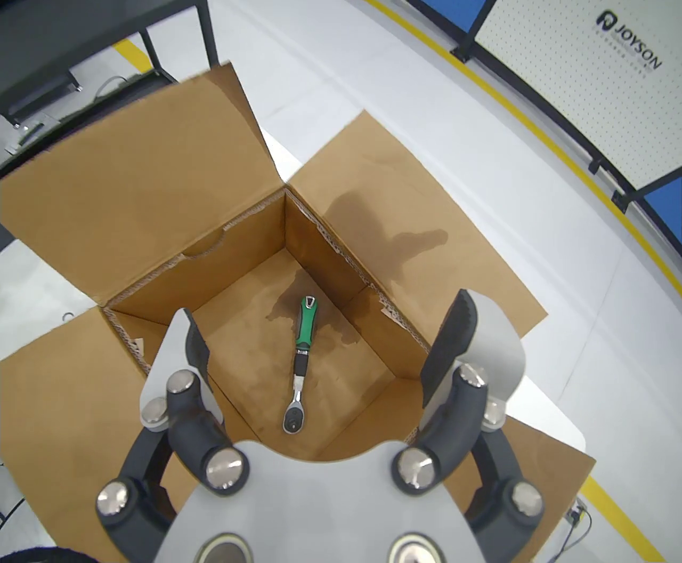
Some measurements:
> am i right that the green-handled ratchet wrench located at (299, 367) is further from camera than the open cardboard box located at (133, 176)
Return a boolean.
true
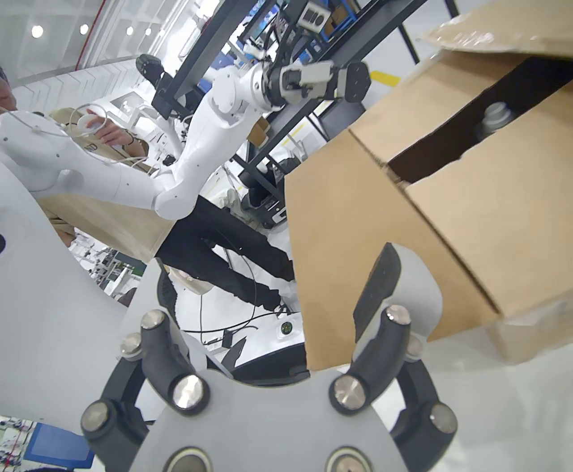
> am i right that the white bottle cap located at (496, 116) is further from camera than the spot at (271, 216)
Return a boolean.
false
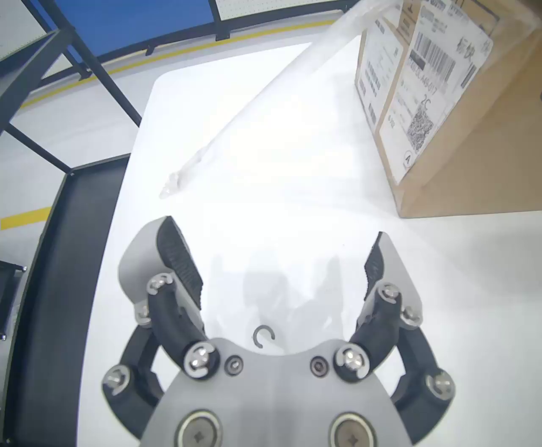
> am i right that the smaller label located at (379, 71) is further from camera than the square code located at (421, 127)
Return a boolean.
true
